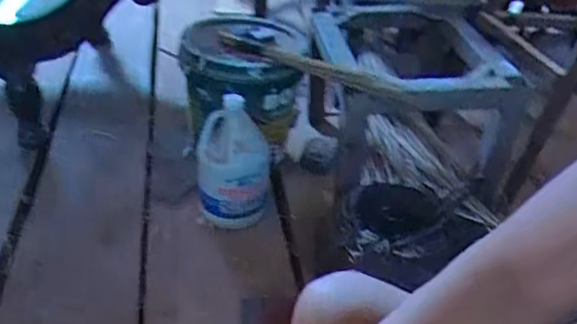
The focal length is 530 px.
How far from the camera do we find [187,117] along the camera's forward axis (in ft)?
4.666

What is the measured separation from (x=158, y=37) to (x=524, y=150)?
131.0 centimetres

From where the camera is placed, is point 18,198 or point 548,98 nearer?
point 548,98

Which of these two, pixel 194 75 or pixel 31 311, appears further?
pixel 194 75

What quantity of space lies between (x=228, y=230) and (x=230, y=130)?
0.226 metres

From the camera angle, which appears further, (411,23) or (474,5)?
(411,23)

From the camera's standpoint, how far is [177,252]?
3.712ft

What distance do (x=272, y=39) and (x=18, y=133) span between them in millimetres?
676

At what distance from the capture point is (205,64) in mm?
1143

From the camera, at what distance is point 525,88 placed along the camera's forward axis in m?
1.082

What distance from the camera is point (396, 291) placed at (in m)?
0.504

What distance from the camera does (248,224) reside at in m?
1.149

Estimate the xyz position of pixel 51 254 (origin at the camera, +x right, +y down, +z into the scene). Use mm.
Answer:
(-571, 223, 1268)

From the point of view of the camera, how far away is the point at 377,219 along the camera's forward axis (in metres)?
1.080

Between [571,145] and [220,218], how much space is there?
0.825m

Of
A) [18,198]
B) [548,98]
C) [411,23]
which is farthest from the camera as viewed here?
[411,23]

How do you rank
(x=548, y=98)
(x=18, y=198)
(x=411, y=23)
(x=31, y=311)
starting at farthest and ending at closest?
(x=411, y=23), (x=18, y=198), (x=548, y=98), (x=31, y=311)

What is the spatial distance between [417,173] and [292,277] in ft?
1.257

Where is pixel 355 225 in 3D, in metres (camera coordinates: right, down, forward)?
(0.135, 0.127, 1.058)

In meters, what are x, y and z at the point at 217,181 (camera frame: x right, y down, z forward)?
(-0.148, 0.041, 1.091)

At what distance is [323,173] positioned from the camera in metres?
1.417

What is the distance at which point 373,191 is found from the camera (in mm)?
1064

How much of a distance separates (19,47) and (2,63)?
91 mm
